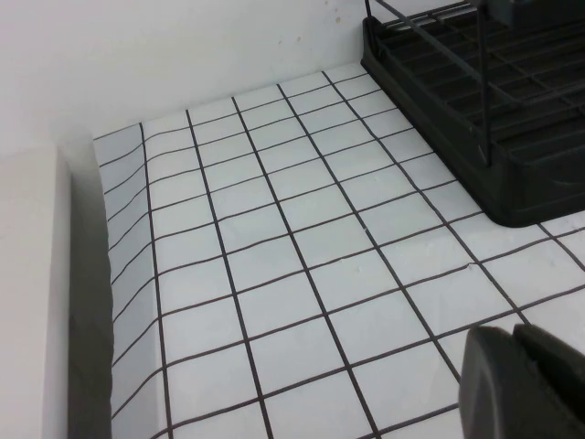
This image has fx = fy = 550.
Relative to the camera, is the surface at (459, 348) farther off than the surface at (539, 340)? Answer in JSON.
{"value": true}
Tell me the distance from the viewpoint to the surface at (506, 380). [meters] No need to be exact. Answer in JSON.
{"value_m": 0.09}
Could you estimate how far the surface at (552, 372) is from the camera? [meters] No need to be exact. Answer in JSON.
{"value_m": 0.09}
